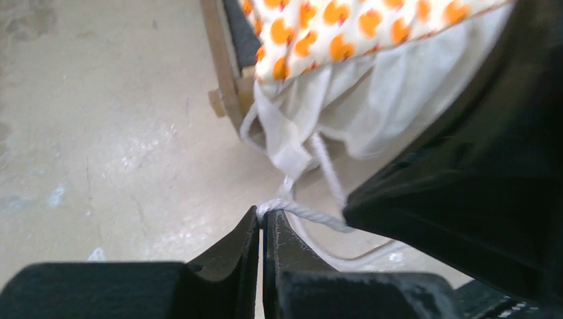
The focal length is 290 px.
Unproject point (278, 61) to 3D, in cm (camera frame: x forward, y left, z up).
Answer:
(17.6, 0.2, 5.9)

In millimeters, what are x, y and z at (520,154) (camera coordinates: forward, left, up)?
(68, -56, 1)

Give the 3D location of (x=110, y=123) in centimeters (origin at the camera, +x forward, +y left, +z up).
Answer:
(28.4, 16.6, 3.5)

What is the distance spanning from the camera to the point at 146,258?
0.269 meters

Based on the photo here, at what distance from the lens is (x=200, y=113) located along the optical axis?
29.0 cm

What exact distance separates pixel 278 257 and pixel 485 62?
83 millimetres

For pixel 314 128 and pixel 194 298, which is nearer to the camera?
pixel 194 298

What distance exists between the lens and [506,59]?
71 millimetres

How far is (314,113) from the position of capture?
20.0cm

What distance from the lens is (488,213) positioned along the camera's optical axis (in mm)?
96

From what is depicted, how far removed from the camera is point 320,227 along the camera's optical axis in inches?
11.03

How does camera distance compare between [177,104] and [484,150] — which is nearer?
[484,150]

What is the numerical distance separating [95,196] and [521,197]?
31.1cm

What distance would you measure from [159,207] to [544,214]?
27.3cm

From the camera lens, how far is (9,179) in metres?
0.273

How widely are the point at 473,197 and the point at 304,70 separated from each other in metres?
0.121

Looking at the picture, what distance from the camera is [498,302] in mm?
276

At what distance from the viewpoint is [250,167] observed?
11.21 inches

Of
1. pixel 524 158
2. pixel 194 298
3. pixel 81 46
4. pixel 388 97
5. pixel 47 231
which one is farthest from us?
pixel 81 46

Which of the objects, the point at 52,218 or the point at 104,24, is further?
the point at 104,24

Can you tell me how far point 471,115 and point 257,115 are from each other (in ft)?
0.482

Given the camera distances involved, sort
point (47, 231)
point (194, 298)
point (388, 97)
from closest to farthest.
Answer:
point (194, 298)
point (388, 97)
point (47, 231)

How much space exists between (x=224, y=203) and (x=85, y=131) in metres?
0.152
